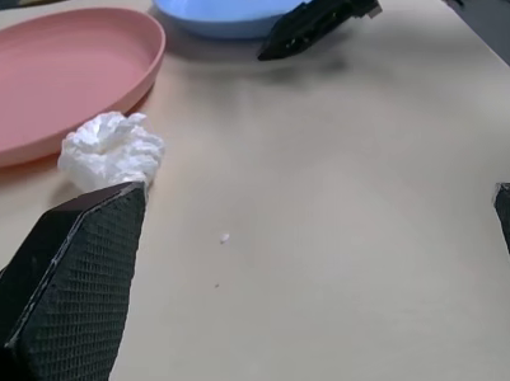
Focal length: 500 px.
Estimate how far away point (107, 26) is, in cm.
42.2
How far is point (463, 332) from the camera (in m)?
0.187
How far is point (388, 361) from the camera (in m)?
0.184
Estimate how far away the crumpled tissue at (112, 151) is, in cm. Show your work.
Physical size ~ 5.4 cm
Endpoints: (59, 154), (164, 150)
Apparent size = sqrt((164 - 59)**2 + (154 - 150)**2) = 105 px
Depth = focal length * physical size / apparent size = 500 * 5.4 / 105 = 25.7 cm
